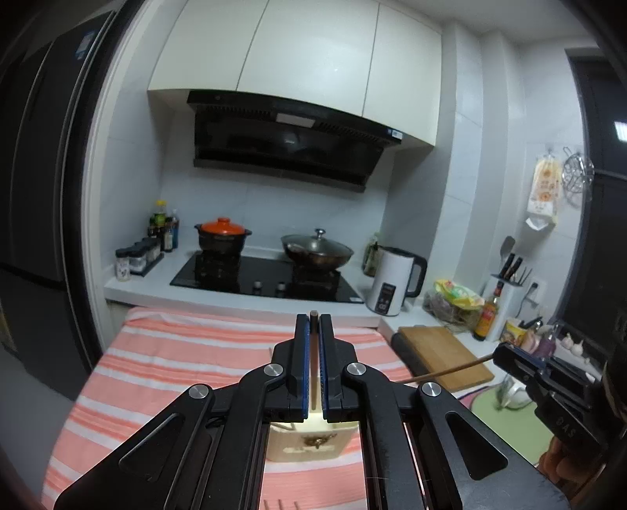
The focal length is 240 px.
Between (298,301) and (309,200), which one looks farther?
(309,200)

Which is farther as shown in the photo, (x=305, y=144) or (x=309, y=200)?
(x=309, y=200)

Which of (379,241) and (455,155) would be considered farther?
(379,241)

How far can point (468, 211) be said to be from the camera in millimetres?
918

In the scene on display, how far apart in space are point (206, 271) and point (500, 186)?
1267 mm

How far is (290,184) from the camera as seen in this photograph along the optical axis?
48.07 inches

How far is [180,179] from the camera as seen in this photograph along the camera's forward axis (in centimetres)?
108.5

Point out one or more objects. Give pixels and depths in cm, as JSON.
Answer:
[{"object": "cream utensil holder box", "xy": [310, 441], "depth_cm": 30.5}, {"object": "pink striped cloth", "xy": [165, 365], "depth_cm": 47.7}]

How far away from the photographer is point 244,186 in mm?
1176

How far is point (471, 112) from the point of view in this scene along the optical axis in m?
0.775

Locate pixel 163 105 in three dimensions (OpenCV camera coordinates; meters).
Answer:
(-0.686, -0.717, 0.803)

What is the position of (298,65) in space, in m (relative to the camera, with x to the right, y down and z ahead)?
(-0.048, -0.747, 0.711)

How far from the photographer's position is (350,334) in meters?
0.802

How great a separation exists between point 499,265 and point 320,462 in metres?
1.016

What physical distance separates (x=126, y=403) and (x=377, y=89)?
1291mm

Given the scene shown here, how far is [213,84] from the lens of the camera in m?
0.673

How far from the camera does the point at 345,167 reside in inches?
43.55

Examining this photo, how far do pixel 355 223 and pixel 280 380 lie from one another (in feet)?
4.371
